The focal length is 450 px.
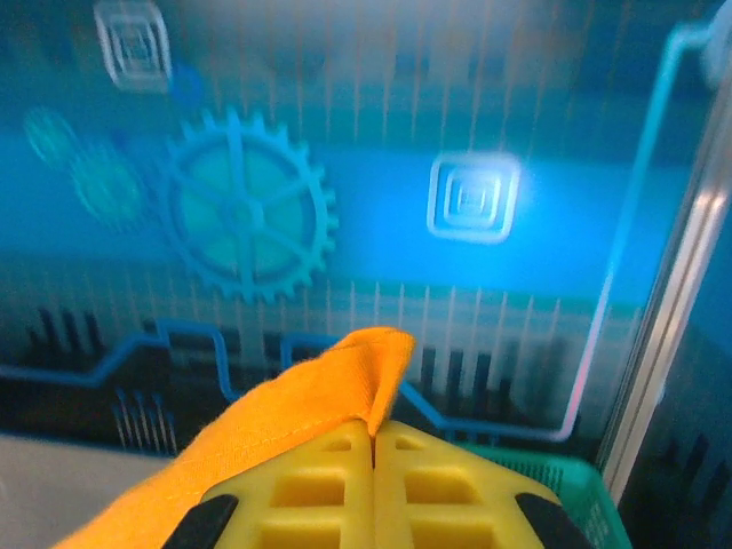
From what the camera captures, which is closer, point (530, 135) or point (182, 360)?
point (530, 135)

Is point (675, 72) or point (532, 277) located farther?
point (532, 277)

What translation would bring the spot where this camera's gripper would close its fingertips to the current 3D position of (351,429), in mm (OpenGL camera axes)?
(-4, 6, 8)

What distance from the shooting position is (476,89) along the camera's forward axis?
54.8cm

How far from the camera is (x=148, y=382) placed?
0.81 m

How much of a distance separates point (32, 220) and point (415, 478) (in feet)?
2.78

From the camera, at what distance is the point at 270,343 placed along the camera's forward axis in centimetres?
74.3

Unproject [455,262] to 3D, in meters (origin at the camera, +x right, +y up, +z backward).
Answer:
(0.126, 0.024, -0.642)

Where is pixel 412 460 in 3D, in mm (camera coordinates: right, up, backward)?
(7, -29, -72)

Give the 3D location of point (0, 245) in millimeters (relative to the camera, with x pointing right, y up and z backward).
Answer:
(-608, 56, -734)

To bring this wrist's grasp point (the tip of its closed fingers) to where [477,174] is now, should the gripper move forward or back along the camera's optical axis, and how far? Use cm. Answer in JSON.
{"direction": "forward", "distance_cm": 49.5}

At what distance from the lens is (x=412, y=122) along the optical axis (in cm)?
57.4

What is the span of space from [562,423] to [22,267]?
3.066 ft

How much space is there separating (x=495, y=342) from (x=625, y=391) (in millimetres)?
208

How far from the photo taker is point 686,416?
0.57m

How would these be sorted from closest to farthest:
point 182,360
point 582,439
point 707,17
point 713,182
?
point 707,17
point 713,182
point 582,439
point 182,360

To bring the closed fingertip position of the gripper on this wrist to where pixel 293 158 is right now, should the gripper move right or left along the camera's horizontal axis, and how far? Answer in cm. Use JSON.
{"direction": "left", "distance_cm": 10.3}

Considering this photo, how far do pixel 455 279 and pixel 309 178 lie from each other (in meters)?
0.25

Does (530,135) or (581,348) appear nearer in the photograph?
(530,135)

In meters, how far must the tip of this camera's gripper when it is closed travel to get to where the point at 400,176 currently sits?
0.54

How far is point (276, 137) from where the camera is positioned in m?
0.61

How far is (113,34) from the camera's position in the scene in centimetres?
57.7

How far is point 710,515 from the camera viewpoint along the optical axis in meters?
0.52

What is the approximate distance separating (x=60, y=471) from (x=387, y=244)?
2.437 feet

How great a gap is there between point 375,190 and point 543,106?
0.23 m

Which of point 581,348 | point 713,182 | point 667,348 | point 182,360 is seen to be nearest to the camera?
point 713,182

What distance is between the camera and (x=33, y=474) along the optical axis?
2.664 ft
